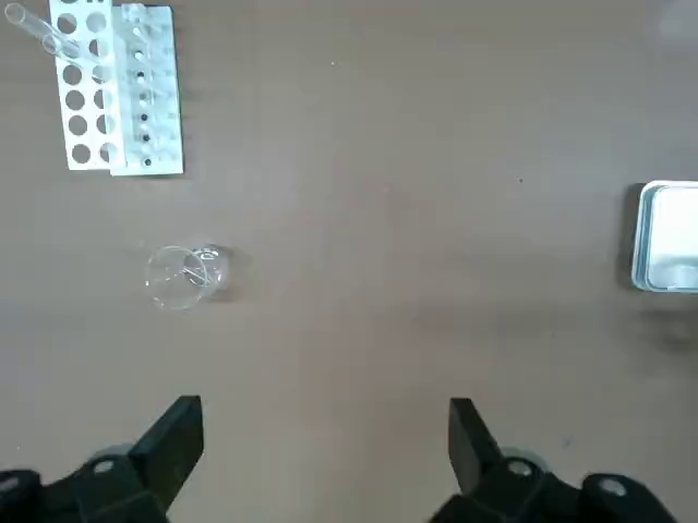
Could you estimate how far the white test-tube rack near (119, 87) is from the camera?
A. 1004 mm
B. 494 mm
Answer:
B.
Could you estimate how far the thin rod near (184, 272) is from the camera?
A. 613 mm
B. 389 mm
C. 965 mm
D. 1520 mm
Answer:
A.
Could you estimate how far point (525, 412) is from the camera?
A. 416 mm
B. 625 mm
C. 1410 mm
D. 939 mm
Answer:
B.
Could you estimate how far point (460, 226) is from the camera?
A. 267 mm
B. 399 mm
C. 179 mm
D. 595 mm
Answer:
D.
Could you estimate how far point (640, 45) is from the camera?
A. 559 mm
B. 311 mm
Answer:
A.
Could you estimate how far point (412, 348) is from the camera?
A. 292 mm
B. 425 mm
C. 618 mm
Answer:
C.
